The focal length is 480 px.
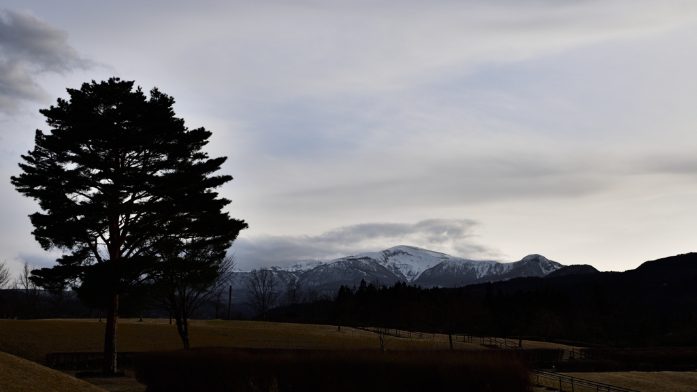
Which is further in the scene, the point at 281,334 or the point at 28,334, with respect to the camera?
the point at 281,334

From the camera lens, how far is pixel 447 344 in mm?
54031

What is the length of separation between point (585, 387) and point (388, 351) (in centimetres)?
1728

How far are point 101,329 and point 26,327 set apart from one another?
6.20 metres

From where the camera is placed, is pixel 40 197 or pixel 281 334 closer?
pixel 40 197

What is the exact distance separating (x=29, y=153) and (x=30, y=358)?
52.8 feet

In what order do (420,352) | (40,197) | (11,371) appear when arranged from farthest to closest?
1. (40,197)
2. (420,352)
3. (11,371)

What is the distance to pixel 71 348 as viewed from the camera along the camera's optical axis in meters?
37.9

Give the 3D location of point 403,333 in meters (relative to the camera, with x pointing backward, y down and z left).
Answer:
(-73.38, 20.91, -8.46)

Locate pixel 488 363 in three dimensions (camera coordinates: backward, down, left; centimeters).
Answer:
(-1554, 542, -452)

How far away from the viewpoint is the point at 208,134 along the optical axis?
1211 inches

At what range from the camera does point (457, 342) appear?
6191 centimetres

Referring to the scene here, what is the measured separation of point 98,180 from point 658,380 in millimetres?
39584

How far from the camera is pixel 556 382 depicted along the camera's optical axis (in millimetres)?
33156

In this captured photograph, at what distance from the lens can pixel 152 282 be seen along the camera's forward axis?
98.5ft

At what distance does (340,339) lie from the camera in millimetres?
53375

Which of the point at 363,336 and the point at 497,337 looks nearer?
the point at 363,336

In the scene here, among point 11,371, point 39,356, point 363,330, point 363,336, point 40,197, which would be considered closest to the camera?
point 11,371

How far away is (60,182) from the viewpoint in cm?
2656

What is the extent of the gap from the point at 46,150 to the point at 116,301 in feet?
31.1

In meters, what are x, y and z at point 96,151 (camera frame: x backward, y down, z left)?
(-27.97, -2.59, 14.66)

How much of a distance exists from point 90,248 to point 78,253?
642mm

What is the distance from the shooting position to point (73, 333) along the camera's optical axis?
42.2 metres
